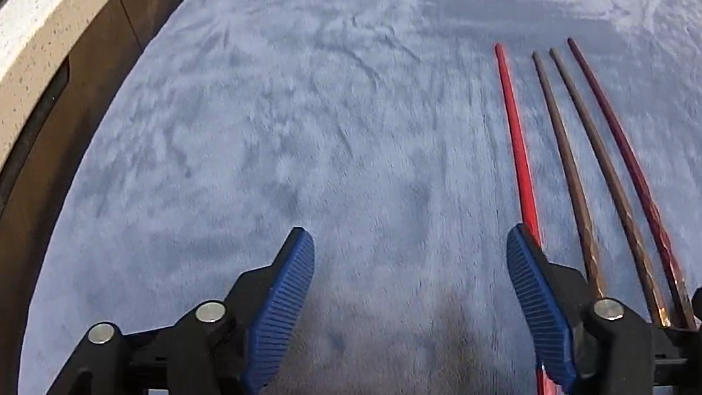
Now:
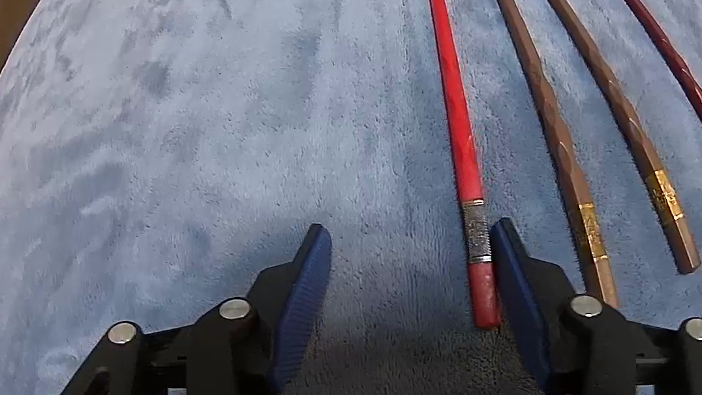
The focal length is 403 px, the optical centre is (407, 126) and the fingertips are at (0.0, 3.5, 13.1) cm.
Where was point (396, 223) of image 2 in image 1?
[485, 340]
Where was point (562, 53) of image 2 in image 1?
[606, 215]
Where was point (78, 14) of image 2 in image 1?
[187, 105]
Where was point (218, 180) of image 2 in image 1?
[354, 299]
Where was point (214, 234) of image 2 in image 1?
[350, 340]
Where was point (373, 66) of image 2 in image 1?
[472, 221]
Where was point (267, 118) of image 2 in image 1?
[391, 254]
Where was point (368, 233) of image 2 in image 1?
[466, 345]
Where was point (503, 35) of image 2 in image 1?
[566, 200]
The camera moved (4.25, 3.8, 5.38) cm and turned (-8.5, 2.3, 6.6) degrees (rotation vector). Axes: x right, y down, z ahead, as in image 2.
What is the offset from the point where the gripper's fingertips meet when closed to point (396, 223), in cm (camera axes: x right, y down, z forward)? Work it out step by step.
In image 1: (485, 340)
Lens distortion: too large to triangulate
Estimated depth: about 12.3 cm
Right of the camera = (x - centre x) * depth / focal length = (396 - 407) * 12.3 / 403 = -0.3 cm
Down from the camera = (y - centre y) * depth / focal length = (223 - 126) * 12.3 / 403 = 3.0 cm
From the fingertips = (right, down, depth) - fingertips = (-0.3, 3.0, 12.3) - (0.0, 3.5, 13.1) = (-0.3, -0.5, -0.8) cm
Between the fingers? yes
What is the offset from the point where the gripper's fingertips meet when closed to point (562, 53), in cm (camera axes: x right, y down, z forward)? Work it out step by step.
In image 1: (606, 215)
Lens distortion: too large to triangulate
Estimated depth: about 15.8 cm
Right of the camera: about 6.5 cm
Down from the camera: about -3.1 cm
From the fingertips = (right, down, depth) - fingertips = (6.5, -3.1, 15.8) - (0.0, 3.5, 13.1) = (6.5, -6.6, 2.7) cm
Between the fingers? no
